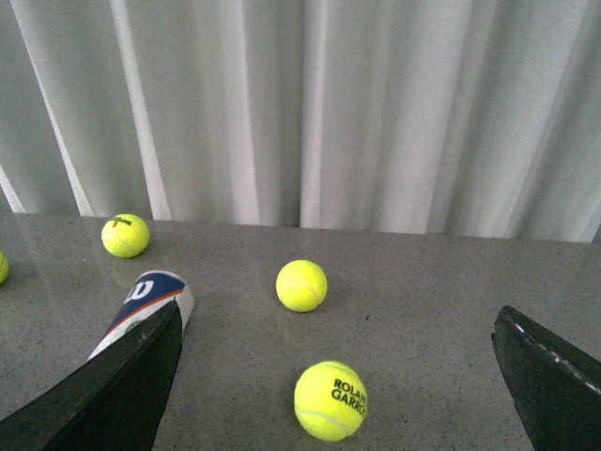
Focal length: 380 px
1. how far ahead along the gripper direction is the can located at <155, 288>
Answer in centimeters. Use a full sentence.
The gripper's remaining advance to be level with the can located at <155, 288> is 25.5 cm.
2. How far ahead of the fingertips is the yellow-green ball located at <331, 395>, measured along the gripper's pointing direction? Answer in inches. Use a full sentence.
In the gripper's forward direction, the gap from the tips to the yellow-green ball located at <331, 395> measures 5.3 in.
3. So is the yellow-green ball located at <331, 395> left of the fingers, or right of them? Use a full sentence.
To grasp the yellow-green ball located at <331, 395>, the jaws have to slide right.
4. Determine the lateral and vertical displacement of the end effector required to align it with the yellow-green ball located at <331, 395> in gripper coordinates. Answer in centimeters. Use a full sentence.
To line the gripper up with the yellow-green ball located at <331, 395> in its own frame, it should move 1.8 cm to the right and 21.8 cm down.
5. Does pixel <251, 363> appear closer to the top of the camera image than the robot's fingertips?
No.
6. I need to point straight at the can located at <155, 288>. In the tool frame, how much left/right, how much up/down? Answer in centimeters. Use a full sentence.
Aligning the claw with the can located at <155, 288> in the gripper's frame takes 17.3 cm to the left and 19.9 cm down.
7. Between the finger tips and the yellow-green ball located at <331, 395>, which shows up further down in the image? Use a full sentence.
In the image, the yellow-green ball located at <331, 395> appears further down.
